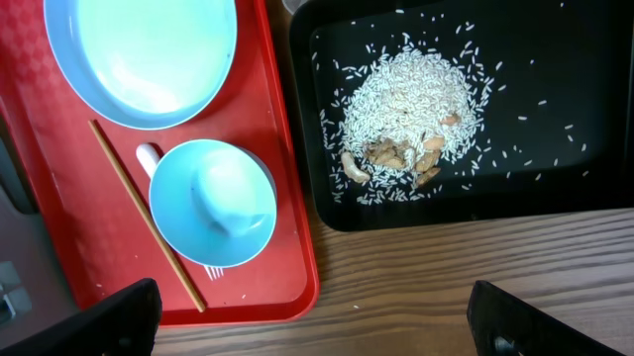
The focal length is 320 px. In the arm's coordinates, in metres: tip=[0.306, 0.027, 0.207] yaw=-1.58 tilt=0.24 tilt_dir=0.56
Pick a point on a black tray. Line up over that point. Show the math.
Black tray: pixel (573, 36)
Going straight down, the gripper lands at: (344, 165)
Offset right in the image ≈ 0.174 m
Offset up in the image ≈ 0.109 m
Image right, in the arm's axes = (cos(yaw), sin(yaw)) = (cos(-1.58), sin(-1.58)) = (-0.009, -1.000)
Image up, in the arm's axes = (-sin(yaw), cos(yaw)) = (1.000, -0.009)
Move = offset right × image right + offset up × image up = 0.174 × (-0.009, -1.000) + 0.109 × (1.000, -0.009) = (0.107, -0.175) m
New position = tip + move = (0.306, 0.027) + (0.107, -0.175) = (0.413, -0.148) m
Distance to move = √(0.107² + (-0.175)²) = 0.205 m
Lined up to begin with (within 0.02 m)? 0.205 ≥ 0.02, so no
